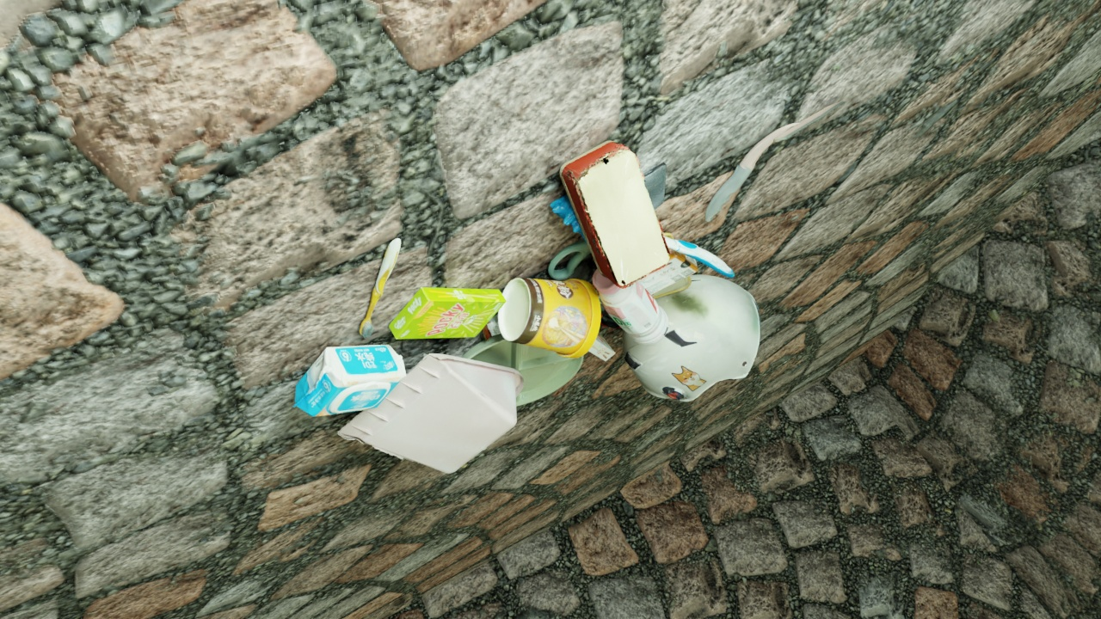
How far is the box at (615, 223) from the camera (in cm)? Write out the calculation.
Edge pixels: (590, 151), (644, 277)
True size ≈ 16.9 cm
Size in pixels = sqrt((644 - 590)^2 + (277 - 151)^2) = 137 px
Focal length ≈ 790 px
Depth = focal length * true size / size in pixels = 790 * 16.9 / 137 = 97.5 cm
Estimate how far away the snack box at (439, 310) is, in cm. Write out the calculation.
Edge pixels: (398, 313), (498, 311)
True size ≈ 14.0 cm
Size in pixels = sqrt((498 - 398)^2 + (313 - 311)^2) = 100 px
Depth = focal length * true size / size in pixels = 790 * 14.0 / 100 = 110.6 cm
